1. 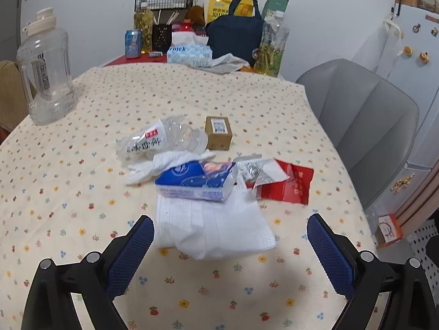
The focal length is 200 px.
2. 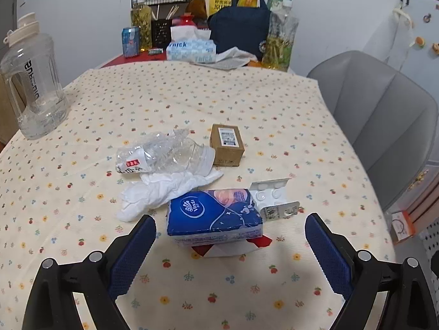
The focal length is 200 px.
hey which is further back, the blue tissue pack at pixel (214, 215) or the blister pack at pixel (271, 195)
The blister pack.
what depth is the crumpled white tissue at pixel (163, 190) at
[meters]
0.153m.
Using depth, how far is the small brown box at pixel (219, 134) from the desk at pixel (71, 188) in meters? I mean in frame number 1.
0.200m.
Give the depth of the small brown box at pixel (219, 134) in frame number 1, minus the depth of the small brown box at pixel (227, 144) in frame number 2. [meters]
0.039m.
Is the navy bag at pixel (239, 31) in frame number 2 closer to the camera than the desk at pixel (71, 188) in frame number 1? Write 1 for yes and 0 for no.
0
